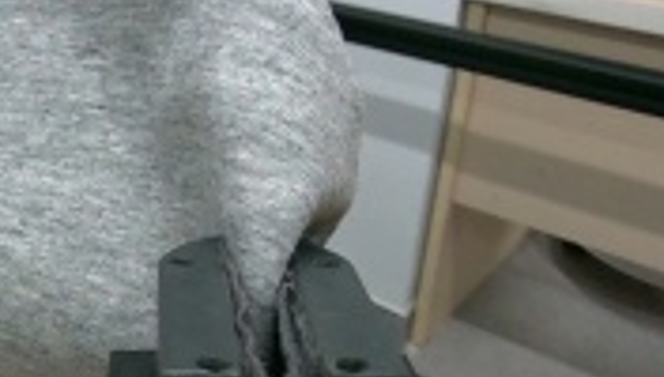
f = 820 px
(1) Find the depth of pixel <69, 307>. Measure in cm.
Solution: 11.2 centimeters
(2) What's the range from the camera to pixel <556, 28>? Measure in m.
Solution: 1.260 meters
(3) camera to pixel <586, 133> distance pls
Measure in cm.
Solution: 133.0 centimeters
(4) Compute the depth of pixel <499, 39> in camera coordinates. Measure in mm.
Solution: 1007 millimeters
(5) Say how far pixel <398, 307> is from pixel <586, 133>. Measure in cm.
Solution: 47.5 centimeters
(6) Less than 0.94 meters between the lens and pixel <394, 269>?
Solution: No
